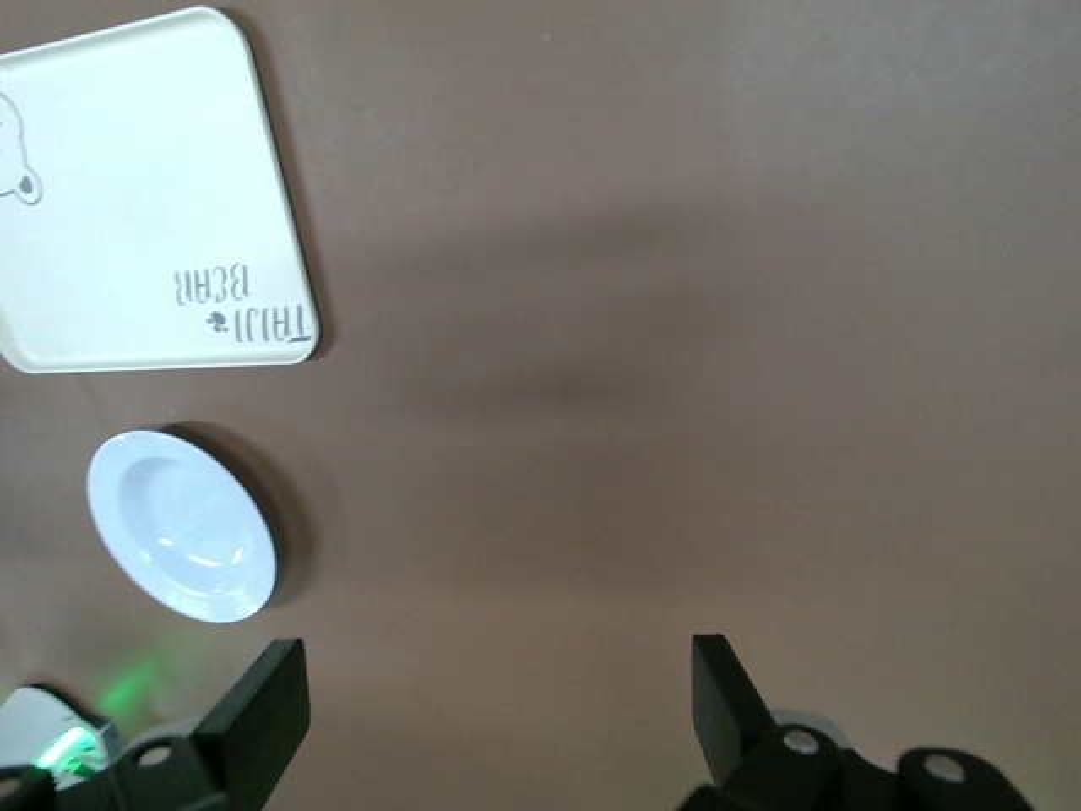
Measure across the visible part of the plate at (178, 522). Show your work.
Real size ~ 21.9 cm
Opposite edges: (101, 446), (261, 606)
Size in pixels = sqrt((261 - 101)**2 + (606 - 446)**2) = 226 px
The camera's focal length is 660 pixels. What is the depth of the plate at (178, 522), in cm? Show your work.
Distance from the camera = focal length * real size / size in pixels = 660 * 21.9 / 226 = 64.0 cm
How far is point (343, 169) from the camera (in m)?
0.481
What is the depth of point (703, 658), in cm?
13.8
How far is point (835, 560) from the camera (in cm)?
48.3
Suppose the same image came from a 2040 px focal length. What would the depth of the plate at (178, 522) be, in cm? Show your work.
Distance from the camera = focal length * real size / size in pixels = 2040 * 21.9 / 226 = 197.7 cm
